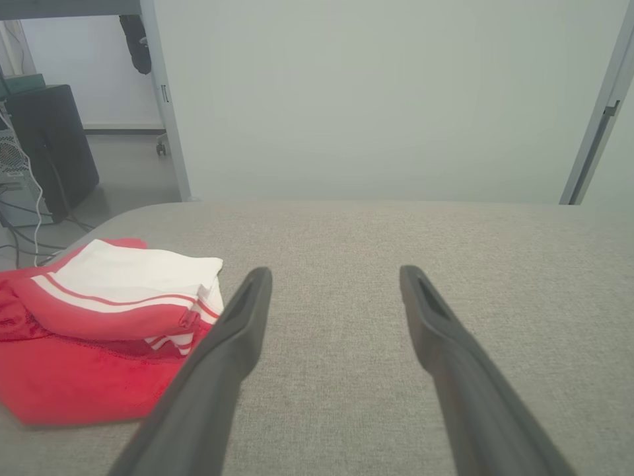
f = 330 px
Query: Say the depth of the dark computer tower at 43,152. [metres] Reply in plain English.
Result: 1.176 metres from the camera.
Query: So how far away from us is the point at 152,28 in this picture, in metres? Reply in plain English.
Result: I'd say 0.655 metres.
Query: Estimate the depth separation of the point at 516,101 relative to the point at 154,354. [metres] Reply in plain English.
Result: About 0.441 metres.
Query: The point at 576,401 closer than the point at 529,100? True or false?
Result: true
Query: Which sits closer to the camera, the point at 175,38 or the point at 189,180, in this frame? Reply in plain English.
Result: The point at 175,38 is in front.
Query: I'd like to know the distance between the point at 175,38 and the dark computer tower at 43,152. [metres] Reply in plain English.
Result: About 0.844 metres.
